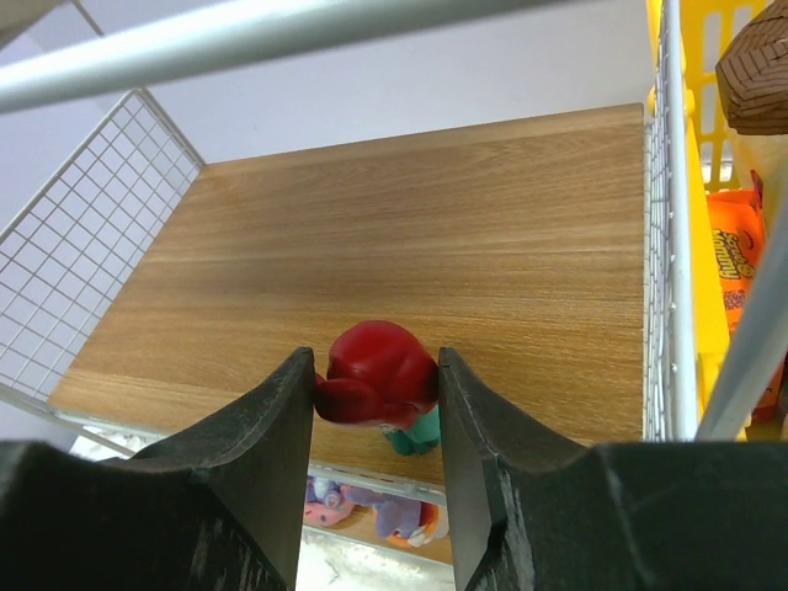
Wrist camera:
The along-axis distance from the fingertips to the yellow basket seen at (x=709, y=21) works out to 254 mm.
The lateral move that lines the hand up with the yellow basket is 211 mm right.
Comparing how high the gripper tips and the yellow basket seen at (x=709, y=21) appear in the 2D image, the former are lower.
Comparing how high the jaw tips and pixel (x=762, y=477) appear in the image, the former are higher.
